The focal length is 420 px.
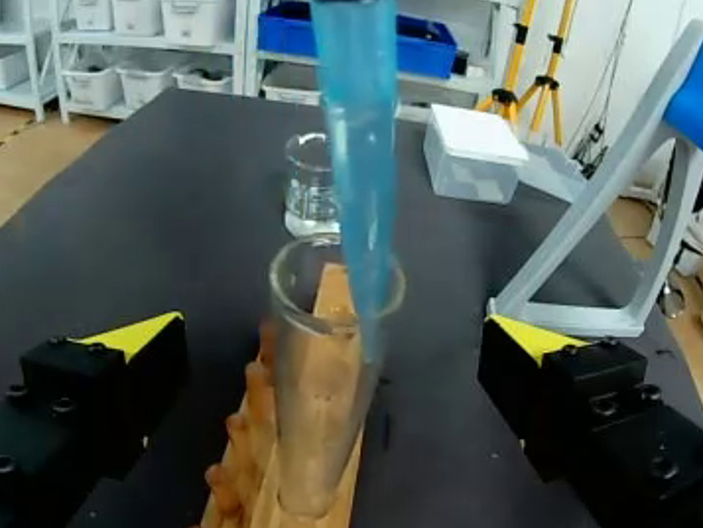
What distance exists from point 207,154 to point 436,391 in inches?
14.70

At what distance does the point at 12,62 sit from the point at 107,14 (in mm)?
1043

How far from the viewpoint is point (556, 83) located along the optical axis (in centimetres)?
162.1

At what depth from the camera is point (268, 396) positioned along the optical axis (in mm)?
249

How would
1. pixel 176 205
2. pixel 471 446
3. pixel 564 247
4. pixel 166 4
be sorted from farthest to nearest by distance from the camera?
pixel 166 4
pixel 176 205
pixel 564 247
pixel 471 446

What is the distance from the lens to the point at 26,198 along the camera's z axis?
1423 mm

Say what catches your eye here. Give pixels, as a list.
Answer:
- test tube [319, 395]

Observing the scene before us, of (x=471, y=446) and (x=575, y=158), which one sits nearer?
(x=471, y=446)

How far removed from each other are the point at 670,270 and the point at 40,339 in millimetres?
2292

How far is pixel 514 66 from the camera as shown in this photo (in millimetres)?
1453

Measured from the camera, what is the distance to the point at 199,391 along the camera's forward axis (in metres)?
0.26

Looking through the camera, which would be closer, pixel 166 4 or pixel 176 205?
pixel 176 205

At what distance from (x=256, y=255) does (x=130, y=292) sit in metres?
0.12

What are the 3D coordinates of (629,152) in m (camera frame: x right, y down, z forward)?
(0.181, -0.061, 0.219)

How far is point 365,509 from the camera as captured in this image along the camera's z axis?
21.4 centimetres

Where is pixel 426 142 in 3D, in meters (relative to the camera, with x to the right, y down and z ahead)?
(0.101, -0.160, 0.534)

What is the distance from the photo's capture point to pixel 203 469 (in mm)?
217

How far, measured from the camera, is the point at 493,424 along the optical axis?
10.40 inches
